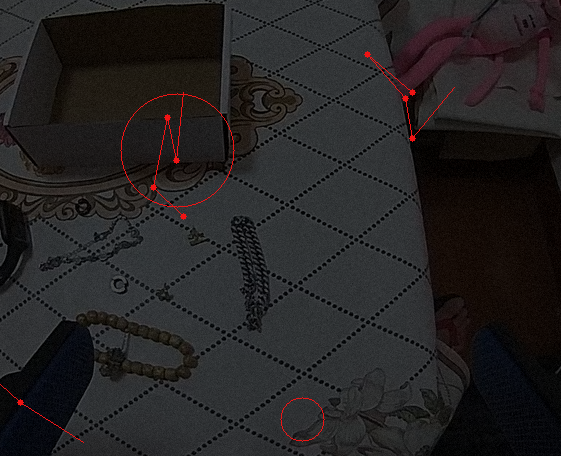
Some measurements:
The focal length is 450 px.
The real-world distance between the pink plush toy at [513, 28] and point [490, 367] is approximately 81 centimeters.
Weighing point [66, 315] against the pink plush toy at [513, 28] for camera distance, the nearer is point [66, 315].
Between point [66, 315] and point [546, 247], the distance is 88 centimeters.
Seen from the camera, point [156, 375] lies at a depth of 30 centimeters.
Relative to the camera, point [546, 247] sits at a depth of 83 centimeters.
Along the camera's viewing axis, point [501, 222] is 84 centimeters out.
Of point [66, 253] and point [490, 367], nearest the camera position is point [490, 367].
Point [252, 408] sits 31 centimeters from the camera.
